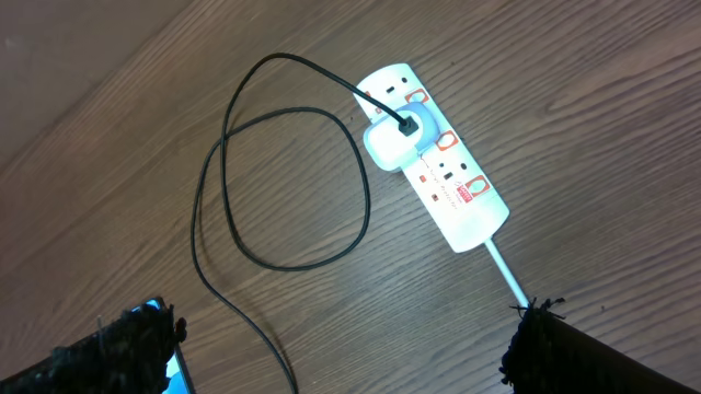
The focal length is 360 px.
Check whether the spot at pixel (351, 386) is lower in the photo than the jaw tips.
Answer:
yes
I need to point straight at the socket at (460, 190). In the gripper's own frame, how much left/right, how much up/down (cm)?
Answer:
right: 10.8 centimeters, then down: 6.8 centimeters
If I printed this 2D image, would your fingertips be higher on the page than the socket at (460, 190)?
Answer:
no
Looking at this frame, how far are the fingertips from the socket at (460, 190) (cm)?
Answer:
approx. 27.5 centimeters
